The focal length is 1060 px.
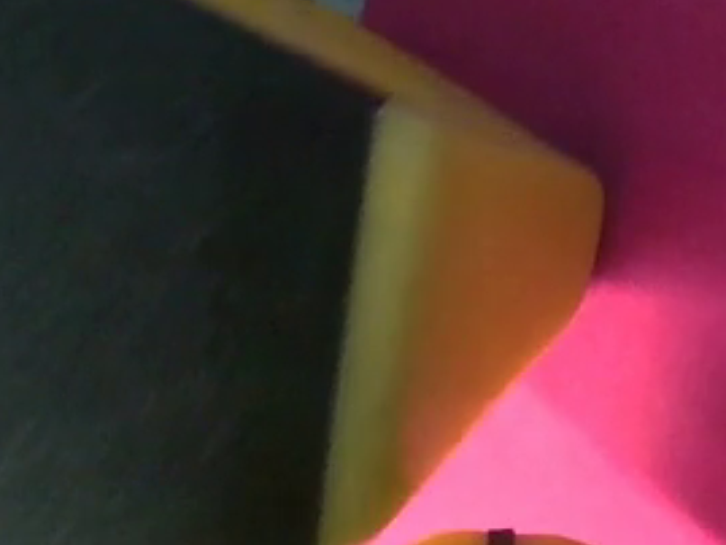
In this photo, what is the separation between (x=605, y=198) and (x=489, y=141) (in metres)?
0.029

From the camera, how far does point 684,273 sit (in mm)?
98

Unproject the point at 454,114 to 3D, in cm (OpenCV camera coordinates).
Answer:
(0.7, -1.2, 7.9)

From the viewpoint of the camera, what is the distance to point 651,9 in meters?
0.094

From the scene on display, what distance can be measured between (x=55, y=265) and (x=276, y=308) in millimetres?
14

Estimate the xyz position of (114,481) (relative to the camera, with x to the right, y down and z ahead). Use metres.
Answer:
(-0.016, 0.013, 0.072)

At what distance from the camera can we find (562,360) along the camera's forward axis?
110mm

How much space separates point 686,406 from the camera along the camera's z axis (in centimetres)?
10.1

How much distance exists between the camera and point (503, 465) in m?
0.118

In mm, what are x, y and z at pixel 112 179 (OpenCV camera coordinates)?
(-14, -6, 63)

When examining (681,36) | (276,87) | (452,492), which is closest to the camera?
(276,87)

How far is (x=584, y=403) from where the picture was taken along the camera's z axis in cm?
10.9

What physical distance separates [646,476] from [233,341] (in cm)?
5.5

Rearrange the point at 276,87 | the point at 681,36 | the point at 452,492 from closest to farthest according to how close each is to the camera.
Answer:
1. the point at 276,87
2. the point at 681,36
3. the point at 452,492

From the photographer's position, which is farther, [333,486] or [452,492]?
[452,492]

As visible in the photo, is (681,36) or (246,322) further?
(681,36)

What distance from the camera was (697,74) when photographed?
9.2 cm

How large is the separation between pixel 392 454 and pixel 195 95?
0.030 meters

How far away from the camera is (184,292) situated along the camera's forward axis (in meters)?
0.068

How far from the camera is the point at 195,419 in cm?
7.2

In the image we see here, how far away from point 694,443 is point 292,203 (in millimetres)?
55

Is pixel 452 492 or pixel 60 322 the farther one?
pixel 452 492
